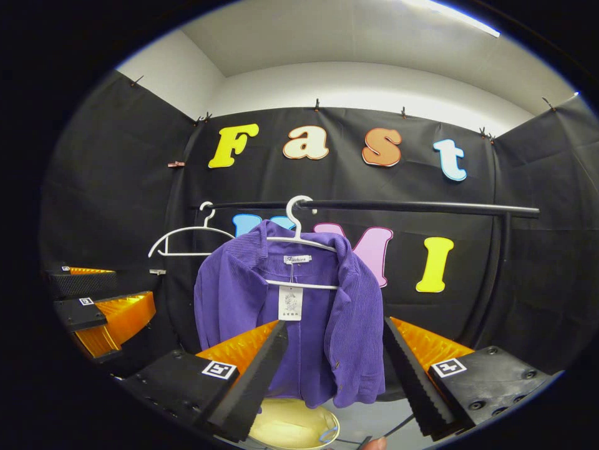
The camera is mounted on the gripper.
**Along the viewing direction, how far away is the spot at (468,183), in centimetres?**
approx. 72.5 cm

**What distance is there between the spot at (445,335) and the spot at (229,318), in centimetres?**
approx. 105.2 cm

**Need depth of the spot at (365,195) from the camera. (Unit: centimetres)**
approx. 83.0 cm

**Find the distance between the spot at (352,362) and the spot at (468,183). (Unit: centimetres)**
approx. 103.1 cm

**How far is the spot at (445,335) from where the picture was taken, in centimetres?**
approx. 68.0 cm

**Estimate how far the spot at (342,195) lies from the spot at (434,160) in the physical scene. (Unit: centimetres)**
approx. 52.5 cm

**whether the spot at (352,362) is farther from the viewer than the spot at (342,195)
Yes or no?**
no

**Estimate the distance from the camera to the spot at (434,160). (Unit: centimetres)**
approx. 77.7 cm

